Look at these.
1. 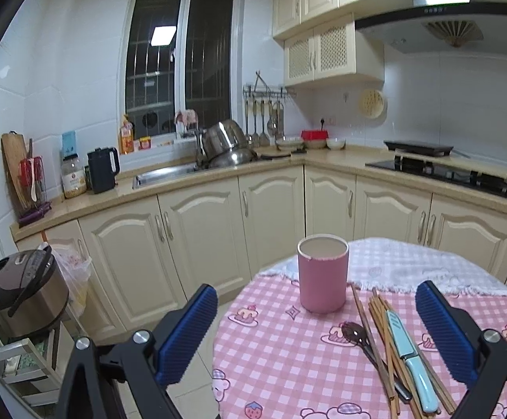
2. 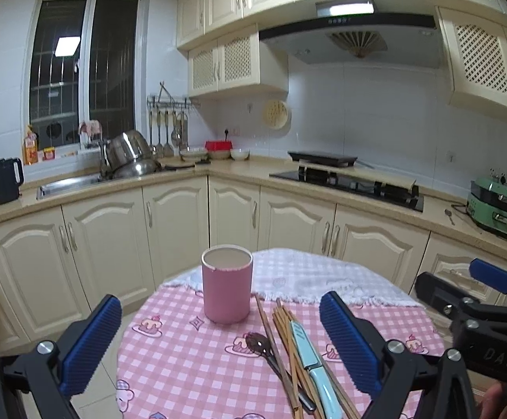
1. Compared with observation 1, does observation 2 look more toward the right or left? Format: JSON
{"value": "right"}
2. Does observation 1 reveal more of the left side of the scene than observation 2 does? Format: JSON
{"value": "yes"}
